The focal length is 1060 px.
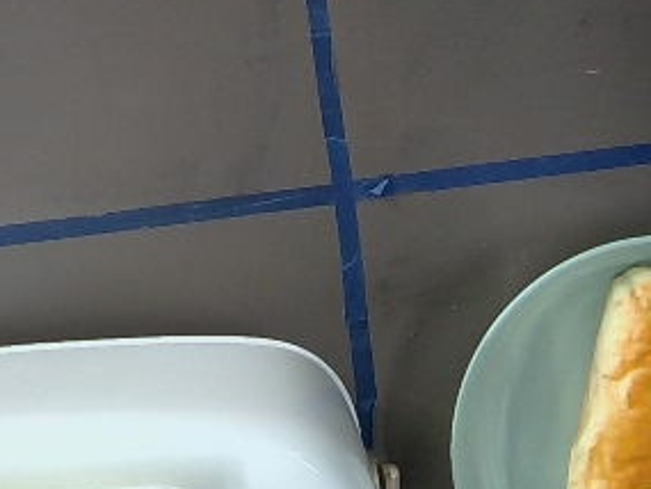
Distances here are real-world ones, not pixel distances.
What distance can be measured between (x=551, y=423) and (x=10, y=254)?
0.904ft

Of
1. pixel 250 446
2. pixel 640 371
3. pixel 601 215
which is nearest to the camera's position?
pixel 250 446

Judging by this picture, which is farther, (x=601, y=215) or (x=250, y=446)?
(x=601, y=215)

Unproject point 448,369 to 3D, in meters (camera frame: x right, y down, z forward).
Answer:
(0.059, 0.060, 0.530)

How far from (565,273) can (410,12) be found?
14.3 centimetres

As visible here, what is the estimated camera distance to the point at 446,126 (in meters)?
0.516

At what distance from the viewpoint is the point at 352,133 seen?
1.685 feet

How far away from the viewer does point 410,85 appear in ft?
1.682

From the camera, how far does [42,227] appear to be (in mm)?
508

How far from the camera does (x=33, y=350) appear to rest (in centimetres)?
49.7

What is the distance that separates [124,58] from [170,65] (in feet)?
0.074

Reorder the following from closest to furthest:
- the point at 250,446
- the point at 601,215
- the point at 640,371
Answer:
the point at 250,446
the point at 640,371
the point at 601,215

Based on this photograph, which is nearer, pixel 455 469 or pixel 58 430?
pixel 58 430

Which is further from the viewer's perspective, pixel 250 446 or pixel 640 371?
pixel 640 371

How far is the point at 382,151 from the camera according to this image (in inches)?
20.30

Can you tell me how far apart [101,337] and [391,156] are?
0.548 ft

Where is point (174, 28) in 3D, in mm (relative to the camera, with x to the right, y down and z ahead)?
(-73, -104, 501)

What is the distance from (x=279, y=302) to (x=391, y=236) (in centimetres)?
6.3

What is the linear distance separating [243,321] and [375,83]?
0.435 ft

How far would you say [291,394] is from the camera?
0.423m

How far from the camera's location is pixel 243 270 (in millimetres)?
518

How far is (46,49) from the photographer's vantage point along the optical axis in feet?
1.634

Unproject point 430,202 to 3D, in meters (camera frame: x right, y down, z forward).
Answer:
(0.051, -0.021, 0.520)
